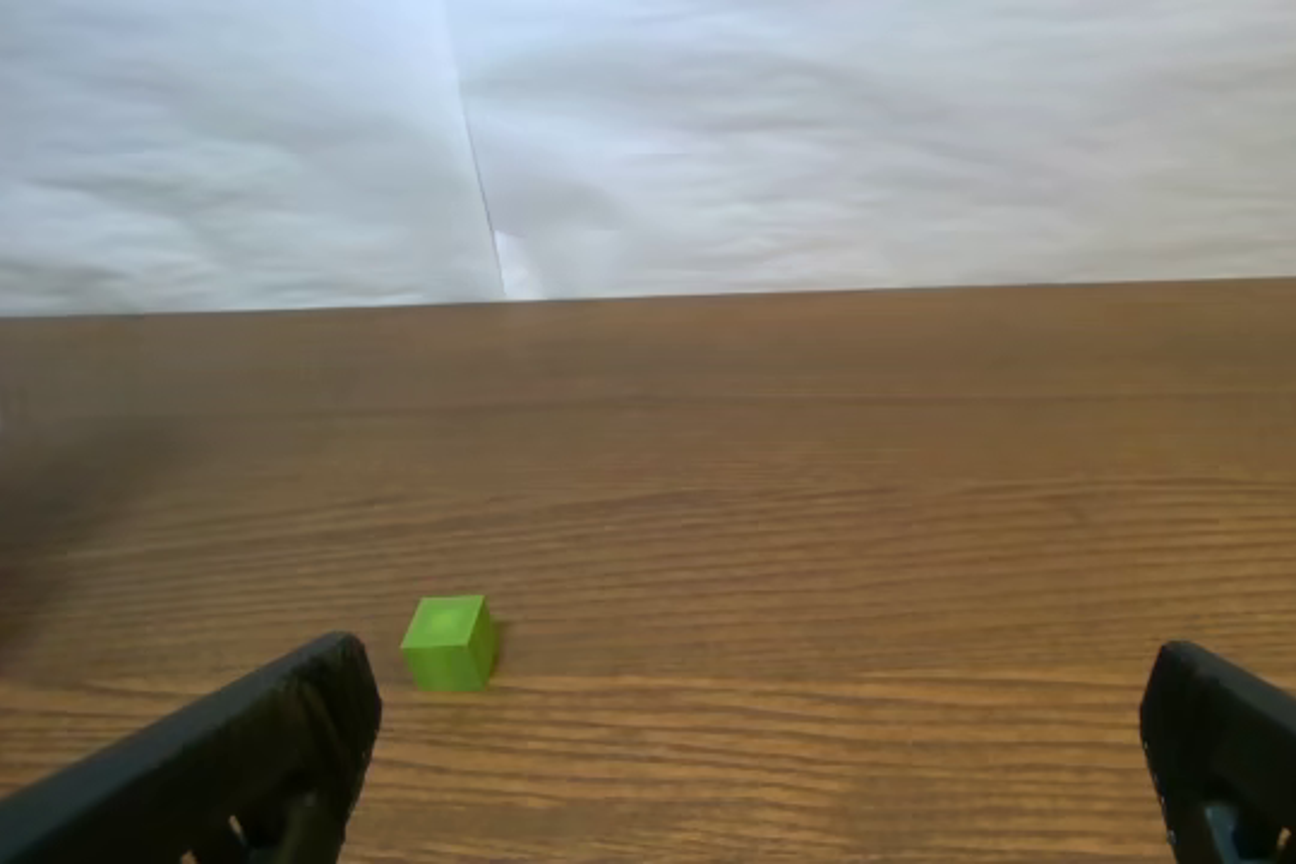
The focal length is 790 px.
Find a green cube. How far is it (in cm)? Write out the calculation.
Location: (452, 634)
Edges: (402, 643), (498, 643)
Size in the image = 498 − 402 = 96 px
Real size ≈ 3.7 cm
Distance = focal length × real size ÷ size in the image = 790 × 3.7 ÷ 96 = 30.4 cm
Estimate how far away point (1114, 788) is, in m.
0.27
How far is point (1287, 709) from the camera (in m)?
0.08
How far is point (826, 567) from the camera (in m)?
0.37
